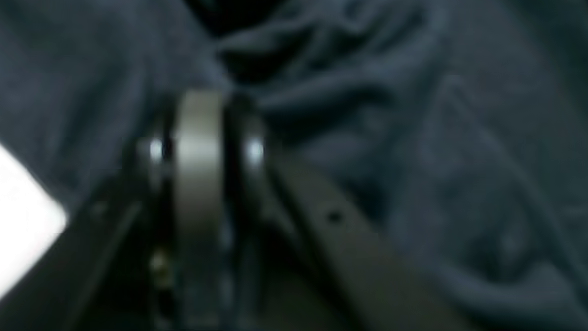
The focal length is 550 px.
What's the range from the camera to the cloth @ column 378, row 68? Answer in a sentence. The depth is 0.188 meters.
What's the range from the camera to the point at column 531, row 242? Answer in a sentence. The depth is 0.227 meters.
What's the range from the camera to the point at column 70, row 135? Answer in a sentence. The depth is 0.124 meters.
